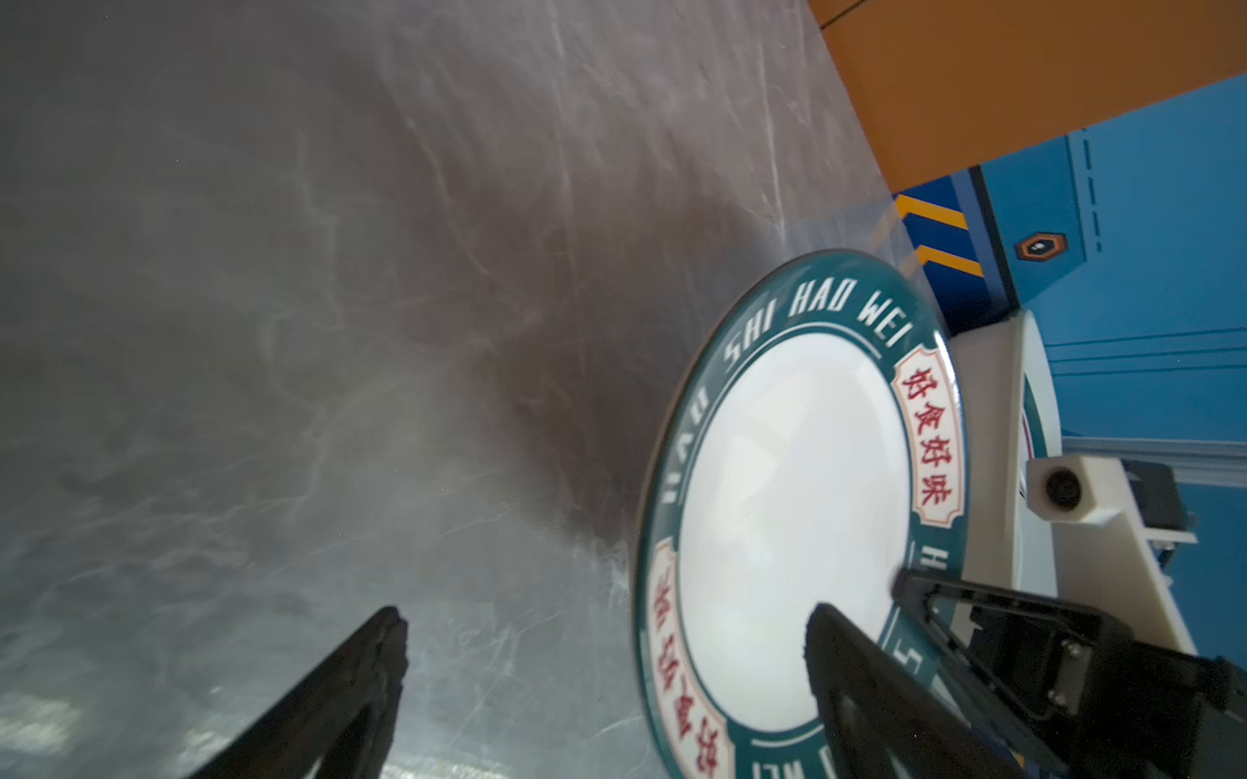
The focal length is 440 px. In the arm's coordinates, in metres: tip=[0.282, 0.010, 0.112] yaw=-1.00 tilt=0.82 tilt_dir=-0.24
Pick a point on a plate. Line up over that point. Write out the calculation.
Plate: pixel (807, 491)
Spot straight below the gripper: (444, 534)
Gap right in the image ~ 0.118 m
Gap up in the image ~ 0.013 m
Image right, in the arm's axes = (cos(yaw), sin(yaw)) = (cos(-1.00), sin(-1.00)) = (0.540, -0.841)
Image up, in the arm's axes = (-sin(yaw), cos(yaw)) = (0.841, 0.540)
Move = gap right * image right + gap up * image up = 0.118 * (0.540, -0.841) + 0.013 * (0.841, 0.540) = (0.075, -0.092) m
Target = tip + move = (0.282, 0.010) + (0.075, -0.092) = (0.357, -0.082) m
Length of the move = sqrt(0.075**2 + (-0.092)**2) = 0.119 m
Lined up before moving (within 0.02 m)? 0.119 >= 0.02, so no
